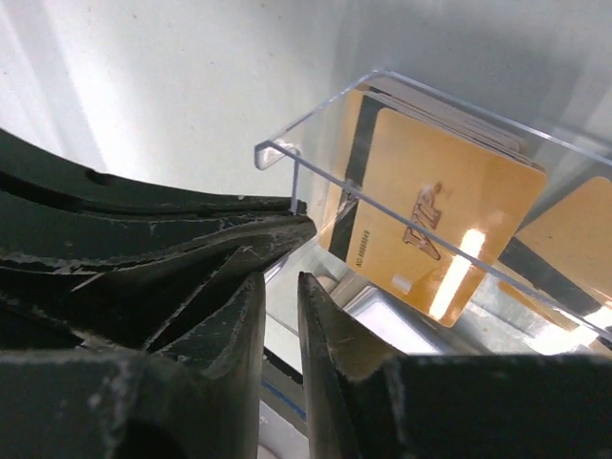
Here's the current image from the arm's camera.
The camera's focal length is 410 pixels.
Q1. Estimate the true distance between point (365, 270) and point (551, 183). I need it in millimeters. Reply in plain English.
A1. The segment joining point (365, 270) and point (551, 183) has a length of 83 mm.

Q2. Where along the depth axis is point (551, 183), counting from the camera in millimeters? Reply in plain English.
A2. The depth of point (551, 183) is 137 mm.

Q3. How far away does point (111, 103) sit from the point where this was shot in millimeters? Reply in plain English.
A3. Point (111, 103) appears at a camera distance of 291 mm.

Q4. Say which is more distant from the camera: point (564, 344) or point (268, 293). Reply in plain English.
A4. Out of point (564, 344) and point (268, 293), the one further from the camera is point (268, 293).

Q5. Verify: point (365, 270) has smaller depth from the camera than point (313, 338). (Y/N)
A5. N.

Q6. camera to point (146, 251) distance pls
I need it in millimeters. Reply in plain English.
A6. From where the picture was taken, point (146, 251) is about 116 mm away.

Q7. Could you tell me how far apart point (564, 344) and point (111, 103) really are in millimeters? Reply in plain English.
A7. A string stretched from point (564, 344) to point (111, 103) would measure 308 mm.

